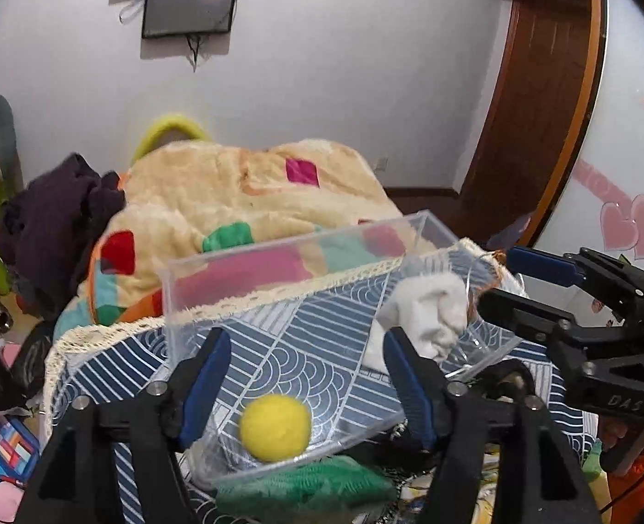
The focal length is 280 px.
- Pixel x=341, y=292 is how far from pixel x=308, y=101 (millimetres)? Tell me briefly.
- About 1362 millimeters.
- Estimate how far from the lens pixel x=341, y=292 is. Answer in millimetres. Tell me briefly.
- 288 millimeters or so.
- What is the distance between pixel x=313, y=149 and pixel x=197, y=124, measured point to point (millimetres)? Tell me briefly.
- They're about 802 millimeters apart.
- Does pixel x=405, y=44 appear deeper in the image than pixel x=392, y=446?
- Yes.
